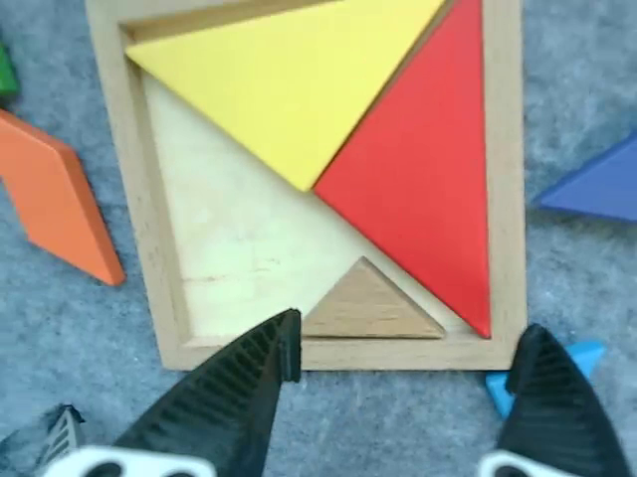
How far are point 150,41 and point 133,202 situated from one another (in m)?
0.05

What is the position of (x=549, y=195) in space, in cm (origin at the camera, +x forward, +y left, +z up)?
(11.9, -5.8, 1.2)

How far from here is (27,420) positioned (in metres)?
0.19

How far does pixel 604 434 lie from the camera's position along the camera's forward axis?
0.08 m

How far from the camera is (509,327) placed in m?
0.13

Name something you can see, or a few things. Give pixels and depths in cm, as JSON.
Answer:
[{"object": "large yellow triangle", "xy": [294, 80], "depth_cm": 12.4}, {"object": "small tan triangle", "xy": [370, 303], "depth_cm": 13.6}, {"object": "square wooden tray", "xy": [145, 204], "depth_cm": 14.5}, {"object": "large red triangle", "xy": [428, 169], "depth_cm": 12.3}, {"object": "purple-blue triangle", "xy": [597, 183], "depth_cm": 11.6}]

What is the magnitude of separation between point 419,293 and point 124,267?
0.10 m

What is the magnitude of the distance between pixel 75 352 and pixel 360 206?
0.425ft

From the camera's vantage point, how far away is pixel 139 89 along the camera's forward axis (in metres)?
0.14

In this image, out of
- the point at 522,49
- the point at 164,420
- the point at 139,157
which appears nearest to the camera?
the point at 164,420

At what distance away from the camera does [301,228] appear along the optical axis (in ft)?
0.47

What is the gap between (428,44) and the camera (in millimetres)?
115

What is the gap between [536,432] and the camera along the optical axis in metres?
0.08

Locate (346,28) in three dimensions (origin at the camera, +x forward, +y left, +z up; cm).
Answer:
(11.8, -0.4, 5.5)

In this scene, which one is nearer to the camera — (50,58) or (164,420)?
(164,420)

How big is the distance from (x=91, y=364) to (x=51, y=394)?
2.7 centimetres

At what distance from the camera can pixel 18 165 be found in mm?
150

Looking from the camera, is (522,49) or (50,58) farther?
(50,58)
